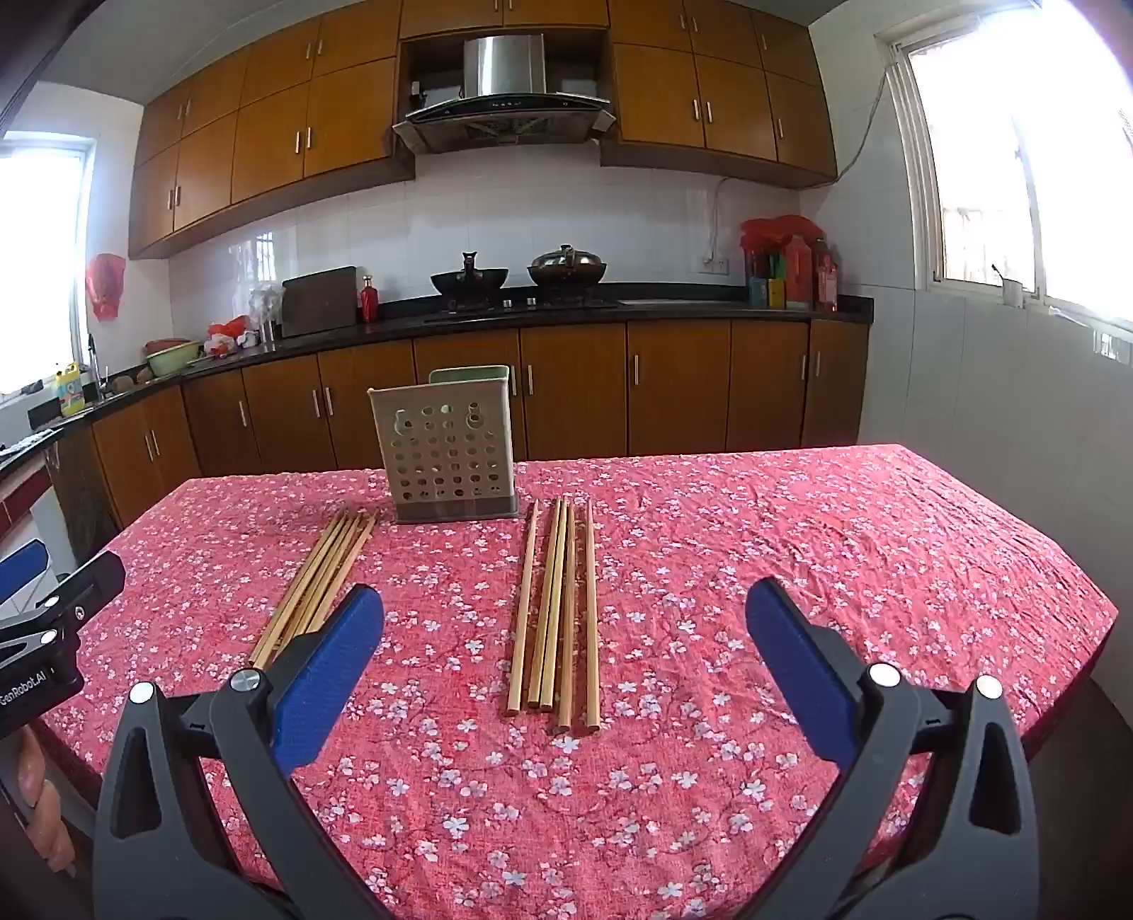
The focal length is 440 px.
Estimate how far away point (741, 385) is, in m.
1.67
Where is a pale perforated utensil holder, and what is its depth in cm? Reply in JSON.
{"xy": [446, 429], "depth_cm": 40.9}
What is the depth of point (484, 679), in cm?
25.3
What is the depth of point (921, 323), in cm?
129.4
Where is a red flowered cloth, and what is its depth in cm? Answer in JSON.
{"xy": [458, 809], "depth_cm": 16.5}
